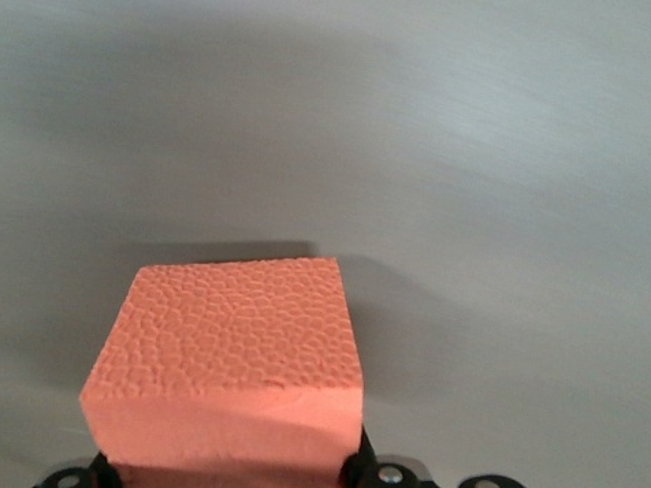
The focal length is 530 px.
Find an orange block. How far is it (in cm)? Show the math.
Position in the image: (223, 390)
Opposite edges: (84, 410), (361, 410)
Size in the image = 361 - 84 = 277 px
Actual size: about 5.8 cm
Distance = focal length * actual size / size in the image = 530 * 5.8 / 277 = 11.1 cm
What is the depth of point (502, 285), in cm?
17.3
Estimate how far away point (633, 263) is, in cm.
16.7
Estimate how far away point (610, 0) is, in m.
0.148
